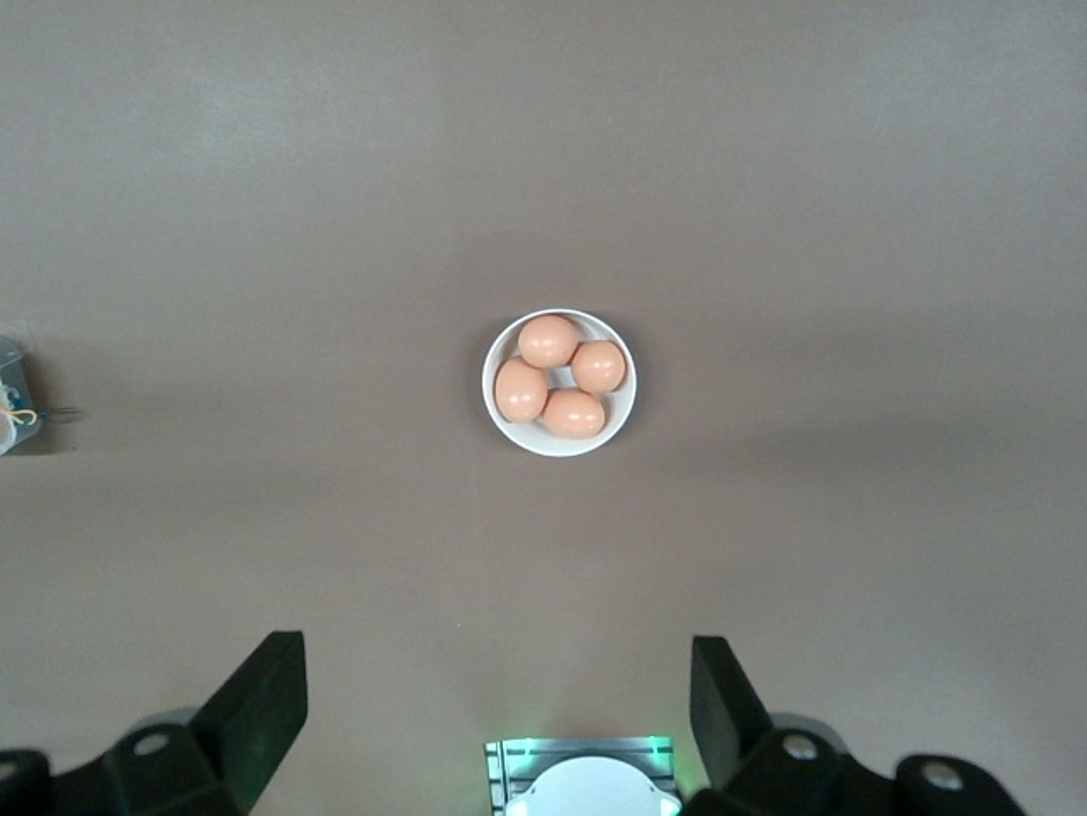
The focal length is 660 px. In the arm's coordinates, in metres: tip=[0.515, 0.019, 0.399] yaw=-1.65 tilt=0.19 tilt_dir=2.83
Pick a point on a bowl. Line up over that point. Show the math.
Bowl: at (534, 437)
Where the gripper would land: (548, 354)
Offset right in the picture ≈ -0.012 m
Offset up in the picture ≈ -0.071 m
Picture right, in the arm's axes = (cos(yaw), sin(yaw)) = (cos(-1.65), sin(-1.65)) = (-0.079, -0.997)
Picture up, in the arm's axes = (-sin(yaw), cos(yaw)) = (0.997, -0.079)
Move = offset right × picture right + offset up × picture up = -0.012 × (-0.079, -0.997) + (-0.071) × (0.997, -0.079) = (-0.070, 0.018) m
Target = tip + move = (0.515, 0.019) + (-0.070, 0.018) = (0.445, 0.037) m
Length of the move = √((-0.070)² + 0.018²) = 0.072 m
Lined up before the move (within 0.02 m)? 0.072 ≥ 0.02, so no
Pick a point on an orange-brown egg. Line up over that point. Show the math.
Orange-brown egg: at (574, 412)
Where the gripper would land: (548, 354)
Offset right in the picture ≈ 0.021 m
Offset up in the picture ≈ -0.047 m
Picture right, in the arm's axes = (cos(yaw), sin(yaw)) = (cos(-1.65), sin(-1.65)) = (-0.079, -0.997)
Picture up, in the arm's axes = (-sin(yaw), cos(yaw)) = (0.997, -0.079)
Move = offset right × picture right + offset up × picture up = 0.021 × (-0.079, -0.997) + (-0.047) × (0.997, -0.079) = (-0.049, -0.017) m
Target = tip + move = (0.515, 0.019) + (-0.049, -0.017) = (0.466, 0.002) m
Length of the move = √((-0.049)² + (-0.017)²) = 0.052 m
Lined up before the move (within 0.02 m)? 0.052 ≥ 0.02, so no
